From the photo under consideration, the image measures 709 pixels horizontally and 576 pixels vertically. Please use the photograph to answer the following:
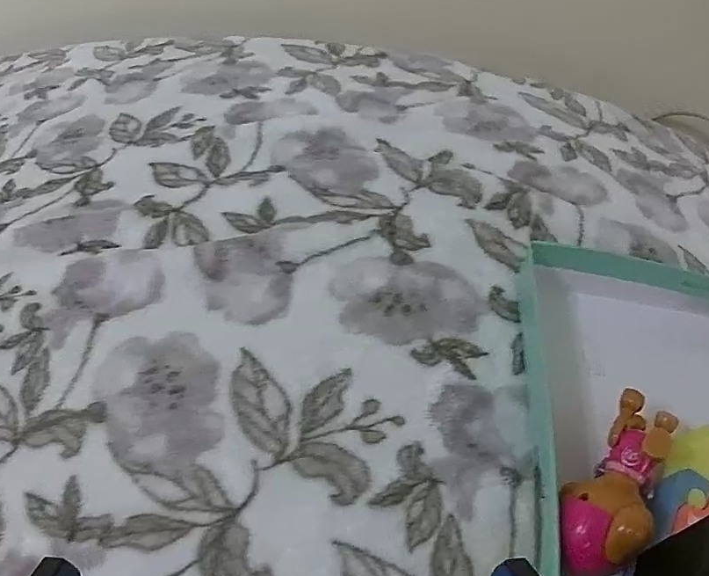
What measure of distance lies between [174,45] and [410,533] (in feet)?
1.625

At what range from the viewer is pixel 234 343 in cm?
25.4

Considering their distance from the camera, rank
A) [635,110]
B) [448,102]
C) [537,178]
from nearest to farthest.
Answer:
[537,178] < [448,102] < [635,110]

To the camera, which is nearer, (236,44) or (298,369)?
(298,369)

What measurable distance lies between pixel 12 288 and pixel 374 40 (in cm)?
39.1

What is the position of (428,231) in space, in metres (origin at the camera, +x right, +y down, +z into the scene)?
(0.042, -0.033, 0.308)

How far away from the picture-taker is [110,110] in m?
0.407

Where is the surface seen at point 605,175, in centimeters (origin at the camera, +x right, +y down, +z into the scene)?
(18.3, -9.0, 36.2)

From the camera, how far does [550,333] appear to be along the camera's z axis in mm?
262

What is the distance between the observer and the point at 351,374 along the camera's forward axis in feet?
0.804

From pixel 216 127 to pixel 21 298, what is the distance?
184 millimetres

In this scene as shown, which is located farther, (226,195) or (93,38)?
(93,38)

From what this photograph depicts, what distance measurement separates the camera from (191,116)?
1.283ft

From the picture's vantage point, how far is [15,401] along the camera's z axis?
0.745 feet

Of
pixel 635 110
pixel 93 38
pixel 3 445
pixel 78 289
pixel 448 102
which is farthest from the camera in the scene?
pixel 93 38

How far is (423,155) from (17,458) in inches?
11.89

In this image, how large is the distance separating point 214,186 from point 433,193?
0.135m

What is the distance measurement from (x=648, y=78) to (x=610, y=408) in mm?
365

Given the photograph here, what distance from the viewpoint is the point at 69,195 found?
0.332m

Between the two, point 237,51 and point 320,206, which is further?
point 237,51

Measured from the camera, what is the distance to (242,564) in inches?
7.30

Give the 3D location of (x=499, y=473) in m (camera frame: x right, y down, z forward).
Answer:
(0.064, 0.076, 0.216)

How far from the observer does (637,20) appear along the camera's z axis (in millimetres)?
402
